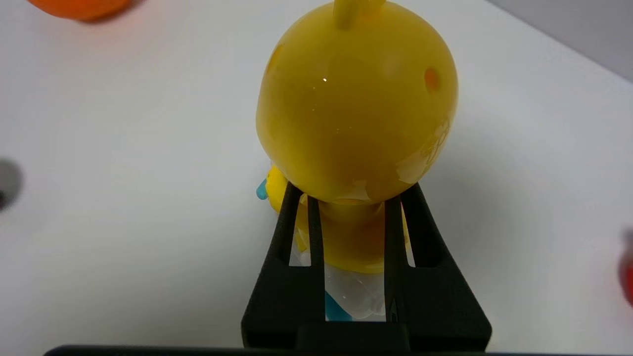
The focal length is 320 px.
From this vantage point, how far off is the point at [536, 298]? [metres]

That's 0.196 m.

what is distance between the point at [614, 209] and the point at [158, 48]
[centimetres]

Best guess: 34.1 cm.

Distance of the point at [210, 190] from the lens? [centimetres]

21.9 cm.

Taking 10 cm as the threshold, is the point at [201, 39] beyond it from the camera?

yes

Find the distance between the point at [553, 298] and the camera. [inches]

Roughly 7.7 in.

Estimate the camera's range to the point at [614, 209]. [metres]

About 0.207 m from the camera.

